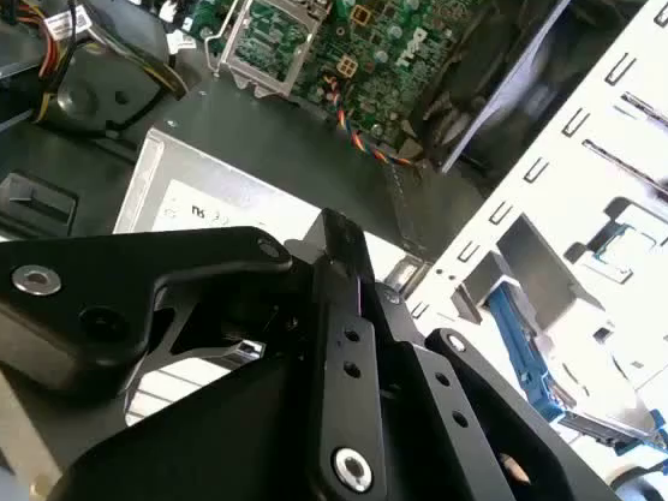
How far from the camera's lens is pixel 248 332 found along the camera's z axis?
0.111 metres

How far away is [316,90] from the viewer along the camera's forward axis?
1.070 feet

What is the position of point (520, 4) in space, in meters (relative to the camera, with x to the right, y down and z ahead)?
(0.084, -0.111, 0.216)

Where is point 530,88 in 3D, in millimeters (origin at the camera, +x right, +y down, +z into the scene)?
(79, -65, 194)

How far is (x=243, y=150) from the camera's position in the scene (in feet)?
0.748

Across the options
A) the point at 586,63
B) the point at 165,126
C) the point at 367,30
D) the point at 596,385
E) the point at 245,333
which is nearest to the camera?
the point at 245,333

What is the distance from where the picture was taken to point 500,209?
203 millimetres

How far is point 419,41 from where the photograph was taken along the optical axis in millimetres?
315

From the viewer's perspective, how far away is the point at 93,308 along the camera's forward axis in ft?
0.229

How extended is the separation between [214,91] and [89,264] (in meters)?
0.217

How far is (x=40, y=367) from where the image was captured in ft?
0.209

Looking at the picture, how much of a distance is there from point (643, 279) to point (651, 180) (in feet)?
0.343

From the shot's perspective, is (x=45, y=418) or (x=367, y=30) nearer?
(x=45, y=418)

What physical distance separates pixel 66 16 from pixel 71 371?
294 millimetres

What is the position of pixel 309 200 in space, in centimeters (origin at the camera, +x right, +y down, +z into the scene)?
(-1.2, -2.4, 22.2)

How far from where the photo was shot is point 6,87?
0.257m

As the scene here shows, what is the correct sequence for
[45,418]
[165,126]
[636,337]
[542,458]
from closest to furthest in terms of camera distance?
[45,418]
[542,458]
[165,126]
[636,337]

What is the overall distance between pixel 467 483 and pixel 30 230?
22.9cm

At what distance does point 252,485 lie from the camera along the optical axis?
6.2cm

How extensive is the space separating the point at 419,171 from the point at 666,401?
0.418 metres

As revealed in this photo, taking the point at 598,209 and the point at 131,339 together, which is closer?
the point at 131,339

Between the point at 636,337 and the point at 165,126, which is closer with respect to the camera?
the point at 165,126

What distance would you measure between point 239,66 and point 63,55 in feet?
0.346
